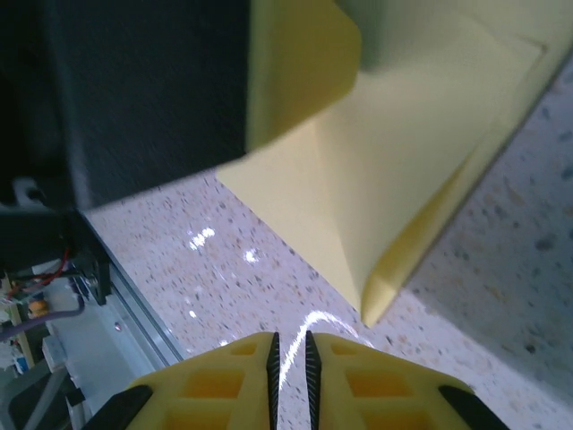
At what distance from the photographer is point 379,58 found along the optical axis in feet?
0.305

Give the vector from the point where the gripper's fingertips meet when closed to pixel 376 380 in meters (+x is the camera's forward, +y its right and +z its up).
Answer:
(-0.023, 0.016, 0.002)

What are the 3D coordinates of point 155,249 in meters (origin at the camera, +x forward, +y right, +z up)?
(0.235, -0.089, -0.021)

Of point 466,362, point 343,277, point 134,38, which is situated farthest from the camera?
point 343,277

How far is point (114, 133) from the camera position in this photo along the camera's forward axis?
0.060 m

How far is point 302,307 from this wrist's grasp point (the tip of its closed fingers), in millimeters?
50

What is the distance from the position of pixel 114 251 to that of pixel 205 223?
166 mm

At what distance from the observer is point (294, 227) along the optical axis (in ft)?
0.439

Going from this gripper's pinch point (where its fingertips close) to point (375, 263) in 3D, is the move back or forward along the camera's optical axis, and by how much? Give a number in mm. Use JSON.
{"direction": "forward", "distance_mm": 19}

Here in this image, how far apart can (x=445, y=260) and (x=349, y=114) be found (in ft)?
0.163

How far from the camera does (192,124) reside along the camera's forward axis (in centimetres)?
6.3

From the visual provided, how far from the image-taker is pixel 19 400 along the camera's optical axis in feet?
4.331

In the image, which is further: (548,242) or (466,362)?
(466,362)

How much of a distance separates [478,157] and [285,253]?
8.0 cm

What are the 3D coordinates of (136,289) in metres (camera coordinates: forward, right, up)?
(0.286, -0.124, -0.058)

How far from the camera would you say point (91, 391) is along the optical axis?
59.0 centimetres

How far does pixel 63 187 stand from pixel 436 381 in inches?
3.22

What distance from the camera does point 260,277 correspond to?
0.158m

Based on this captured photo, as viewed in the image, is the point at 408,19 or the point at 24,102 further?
the point at 408,19

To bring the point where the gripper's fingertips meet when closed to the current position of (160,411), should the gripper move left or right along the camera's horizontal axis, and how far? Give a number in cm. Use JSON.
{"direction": "left", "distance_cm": 2.2}

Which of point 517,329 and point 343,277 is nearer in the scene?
point 517,329

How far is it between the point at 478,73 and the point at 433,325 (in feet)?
0.226

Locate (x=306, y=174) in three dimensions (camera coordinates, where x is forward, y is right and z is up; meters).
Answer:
(0.122, 0.007, 0.015)

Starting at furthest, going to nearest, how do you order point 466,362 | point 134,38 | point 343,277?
1. point 343,277
2. point 466,362
3. point 134,38

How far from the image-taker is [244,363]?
0.071 meters

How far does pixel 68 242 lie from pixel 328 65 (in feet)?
1.215

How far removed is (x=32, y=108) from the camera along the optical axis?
0.065 meters
